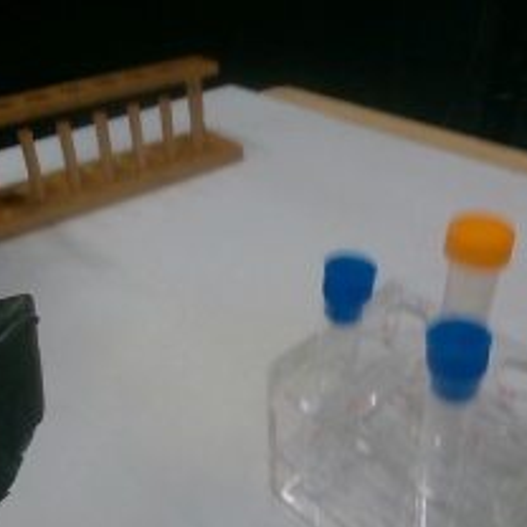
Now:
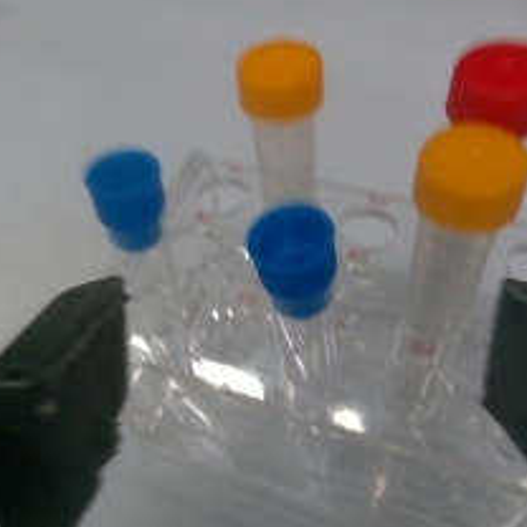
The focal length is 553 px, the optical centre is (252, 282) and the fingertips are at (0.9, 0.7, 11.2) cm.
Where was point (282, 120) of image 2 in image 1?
[473, 267]
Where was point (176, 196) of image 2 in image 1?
[375, 302]
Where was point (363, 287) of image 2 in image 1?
[501, 437]
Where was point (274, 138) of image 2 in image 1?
[462, 281]
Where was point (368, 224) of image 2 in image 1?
[523, 377]
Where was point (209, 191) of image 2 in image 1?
[395, 312]
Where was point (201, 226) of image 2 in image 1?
[383, 335]
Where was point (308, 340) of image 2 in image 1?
[449, 429]
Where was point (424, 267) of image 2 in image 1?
out of view
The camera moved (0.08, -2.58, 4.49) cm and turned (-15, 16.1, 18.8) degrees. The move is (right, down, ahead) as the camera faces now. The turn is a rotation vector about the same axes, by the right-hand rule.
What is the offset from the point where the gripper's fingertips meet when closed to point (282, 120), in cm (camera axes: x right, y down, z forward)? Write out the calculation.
Match in image 1: (473, 267)
Lens distortion: small
Without the rotation = (473, 267) rotated by (15, -16.1, -18.8) degrees = (276, 79)
Shift in y = 79 − 120 = -41 px
Pixels from centre = 79 − 282 = -203 px
Depth = (focal length × move down − pixels from centre × move ahead) / shift = (553 × (-2.58) − (-203) × 4.49) / (-41) = (-1426.74 − (-911.47)) / (-41) = -515.27 / (-41) = 12.6 cm
Right of the camera = (x − centre x) × depth / focal length = (282 − 252) × 12.6 / 553 = 0.7 cm
Down from the camera = (y − centre y) × depth / focal length = (120 − 282) × 12.6 / 553 = -3.7 cm
From the fingertips = (right, down, depth) − fingertips = (0.7, -3.7, 12.6) − (0.9, 0.7, 11.2) = (-0.2, -4.4, 1.4) cm
Would the fingertips close on that exact spot? no
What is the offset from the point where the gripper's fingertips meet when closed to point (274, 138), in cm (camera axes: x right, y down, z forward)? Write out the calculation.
Match in image 1: (462, 281)
Lens distortion: small
Without the rotation = (462, 281) rotated by (15, -16.1, -18.8) degrees = (270, 96)
Shift in y = 96 − 138 = -42 px
Pixels from centre = 96 − 282 = -186 px
Depth = (focal length × move down − pixels from centre × move ahead) / shift = (553 × (-2.58) − (-186) × 4.49) / (-42) = (-1426.74 − (-835.14)) / (-42) = -591.6 / (-42) = 14.1 cm
Right of the camera = (x − centre x) × depth / focal length = (274 − 252) × 14.1 / 553 = 0.6 cm
Down from the camera = (y − centre y) × depth / focal length = (138 − 282) × 14.1 / 553 = -3.7 cm
From the fingertips = (right, down, depth) − fingertips = (0.6, -3.7, 14.1) − (0.9, 0.7, 11.2) = (-0.3, -4.4, 2.9) cm
Would the fingertips close on that exact spot? no
